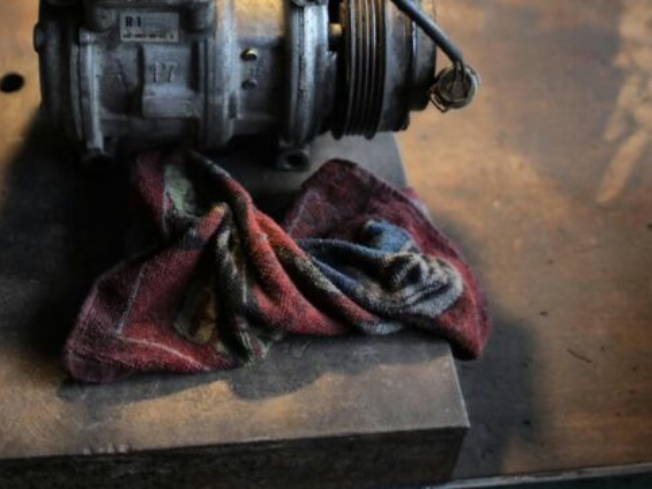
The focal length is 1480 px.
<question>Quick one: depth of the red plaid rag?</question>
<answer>0.698 m.</answer>
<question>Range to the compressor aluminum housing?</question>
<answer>0.694 m.</answer>
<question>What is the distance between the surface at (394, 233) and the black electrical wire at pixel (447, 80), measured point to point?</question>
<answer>0.082 m.</answer>
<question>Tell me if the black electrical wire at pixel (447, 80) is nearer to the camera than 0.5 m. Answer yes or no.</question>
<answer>No.</answer>
